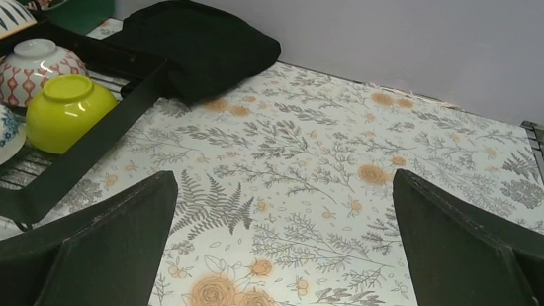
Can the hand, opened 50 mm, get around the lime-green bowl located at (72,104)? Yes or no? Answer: No
